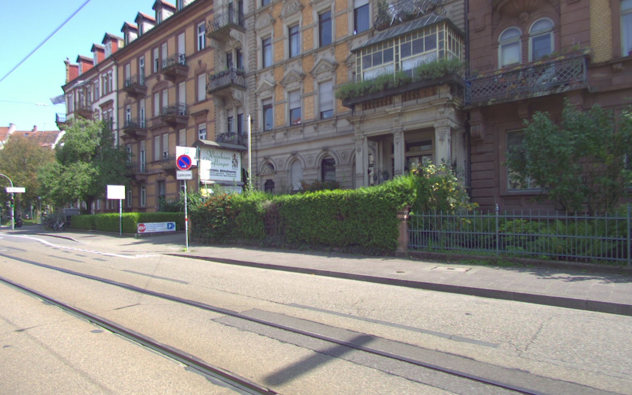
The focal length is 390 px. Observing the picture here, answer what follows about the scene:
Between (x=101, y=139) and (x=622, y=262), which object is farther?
(x=101, y=139)

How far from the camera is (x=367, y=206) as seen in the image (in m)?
11.5

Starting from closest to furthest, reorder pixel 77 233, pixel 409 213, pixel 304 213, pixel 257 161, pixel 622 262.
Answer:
1. pixel 622 262
2. pixel 409 213
3. pixel 304 213
4. pixel 257 161
5. pixel 77 233

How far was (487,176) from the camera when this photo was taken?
15.4m

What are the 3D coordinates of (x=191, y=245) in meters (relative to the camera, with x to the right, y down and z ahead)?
(-5.71, 2.12, 17.23)

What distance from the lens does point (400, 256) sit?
431 inches

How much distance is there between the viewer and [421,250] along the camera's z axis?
11.4m

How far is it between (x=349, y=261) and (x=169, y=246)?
998cm

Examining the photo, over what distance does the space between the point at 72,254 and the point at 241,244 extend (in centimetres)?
693

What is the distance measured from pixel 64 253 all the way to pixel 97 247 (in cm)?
294

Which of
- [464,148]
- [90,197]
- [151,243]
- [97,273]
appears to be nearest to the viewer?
[97,273]

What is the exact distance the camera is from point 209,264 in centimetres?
1193

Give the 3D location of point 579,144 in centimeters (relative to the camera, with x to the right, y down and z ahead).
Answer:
(626, -122, 971)

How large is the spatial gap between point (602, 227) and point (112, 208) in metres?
36.6

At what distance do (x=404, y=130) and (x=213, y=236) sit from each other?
8871mm

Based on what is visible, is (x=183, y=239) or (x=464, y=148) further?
(x=183, y=239)

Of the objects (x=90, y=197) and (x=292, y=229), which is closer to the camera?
(x=292, y=229)

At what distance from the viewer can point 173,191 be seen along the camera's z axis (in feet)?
96.5

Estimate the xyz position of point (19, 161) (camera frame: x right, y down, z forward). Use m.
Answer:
(-42.36, -5.03, 52.66)

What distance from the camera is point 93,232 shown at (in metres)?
27.1

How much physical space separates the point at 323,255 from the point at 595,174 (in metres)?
7.78

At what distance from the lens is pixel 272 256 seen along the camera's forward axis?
1239 cm

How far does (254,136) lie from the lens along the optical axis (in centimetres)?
2343
